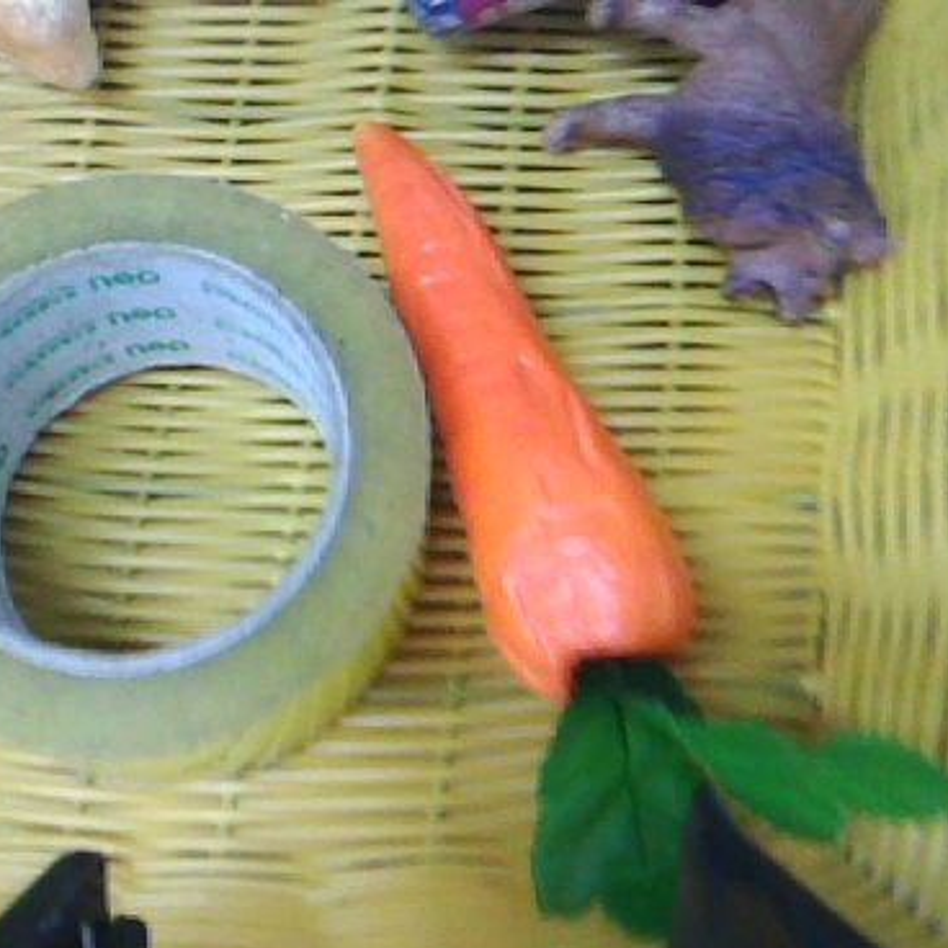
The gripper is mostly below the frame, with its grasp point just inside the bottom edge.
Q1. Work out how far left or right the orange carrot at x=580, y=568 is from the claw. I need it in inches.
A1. right: 1.3 inches

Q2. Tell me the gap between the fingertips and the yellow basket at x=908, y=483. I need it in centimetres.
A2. 17.9 centimetres

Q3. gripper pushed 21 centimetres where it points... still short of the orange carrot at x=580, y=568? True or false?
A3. false

